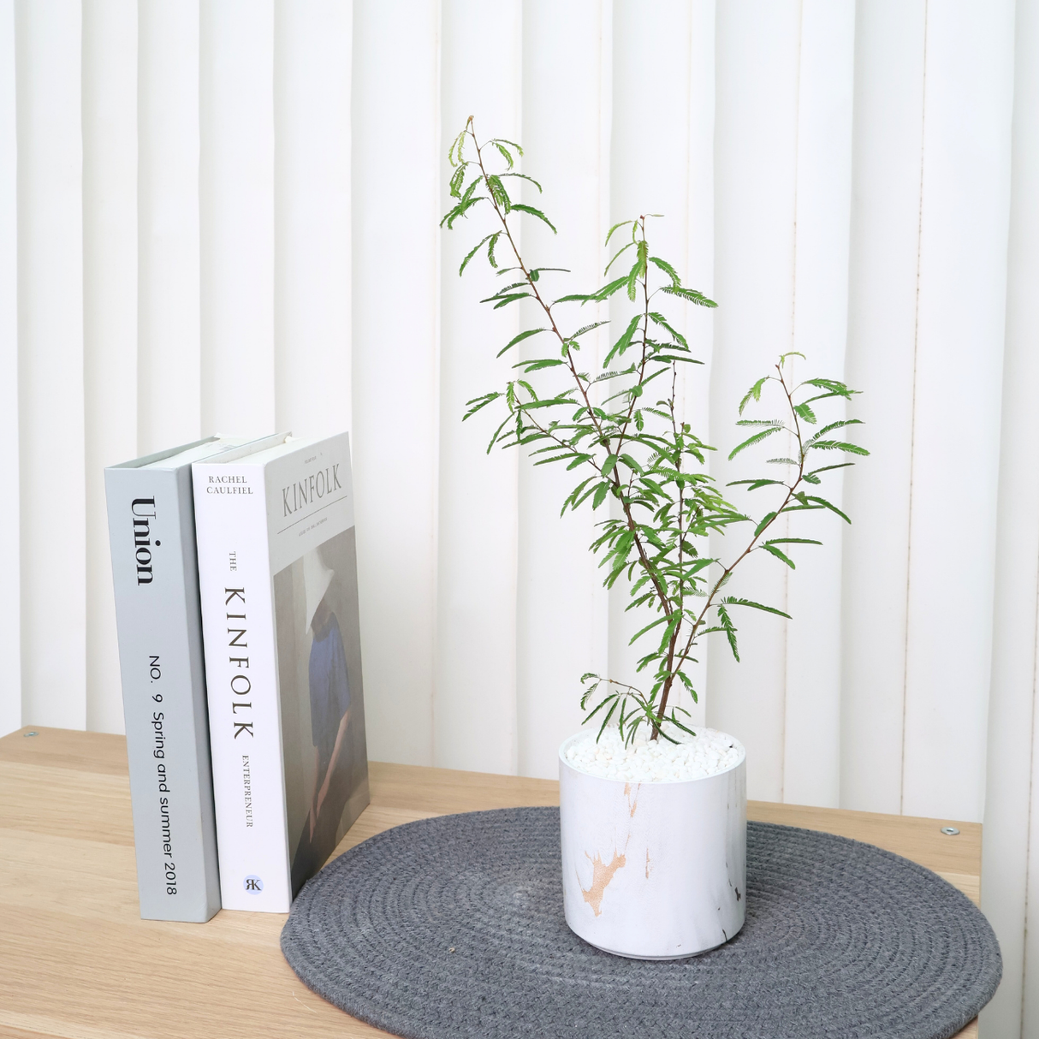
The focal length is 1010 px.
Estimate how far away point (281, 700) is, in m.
0.655
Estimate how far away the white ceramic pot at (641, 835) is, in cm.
58.6
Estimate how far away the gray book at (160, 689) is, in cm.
64.0
